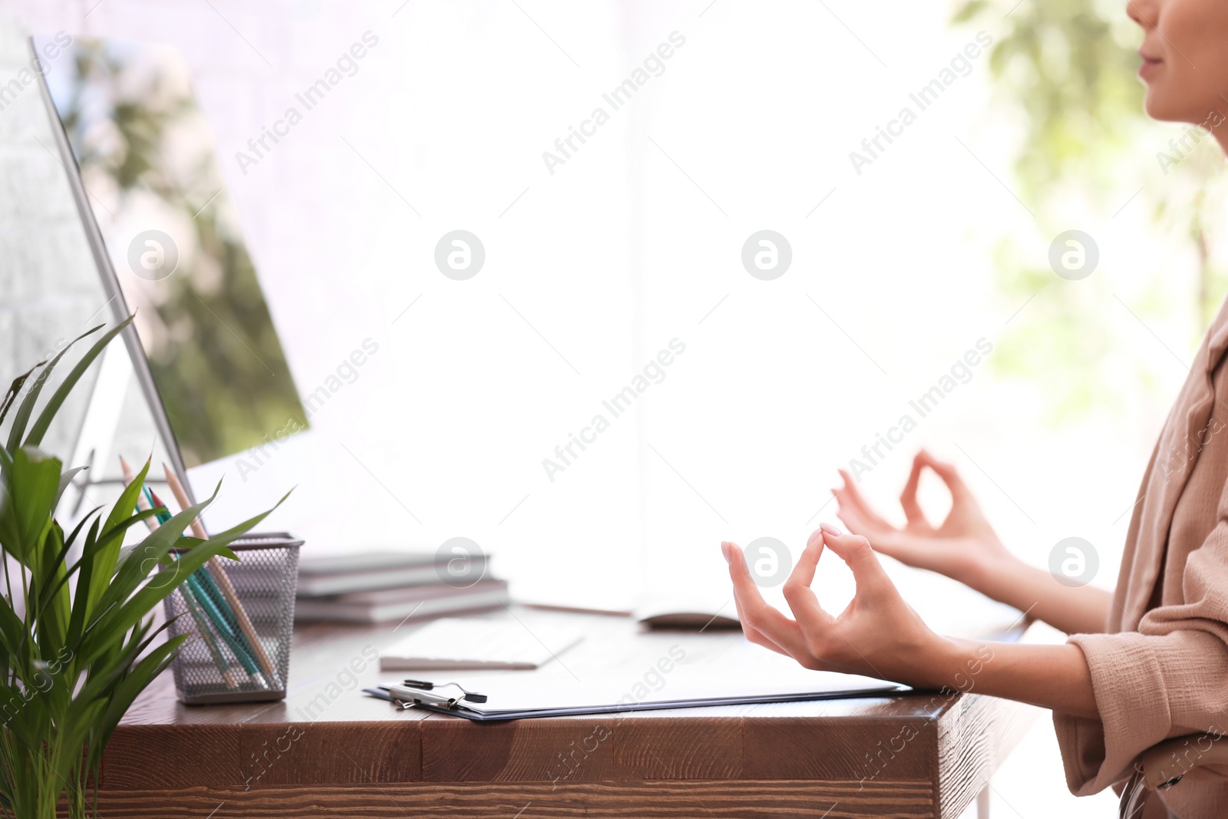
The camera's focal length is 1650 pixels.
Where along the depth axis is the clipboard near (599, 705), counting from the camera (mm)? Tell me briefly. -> The depth at the clipboard near (599, 705) is 943 mm.
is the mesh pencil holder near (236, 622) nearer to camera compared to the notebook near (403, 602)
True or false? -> True.
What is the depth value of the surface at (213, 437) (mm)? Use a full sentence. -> From where the picture was taken, the surface at (213, 437) is about 1273 mm away.
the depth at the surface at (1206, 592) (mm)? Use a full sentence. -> From the viewpoint of this photo, the surface at (1206, 592) is 908 mm away.
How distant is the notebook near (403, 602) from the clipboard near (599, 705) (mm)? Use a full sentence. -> The distance separating the clipboard near (599, 705) and the notebook near (403, 602) is roughly 365 mm.
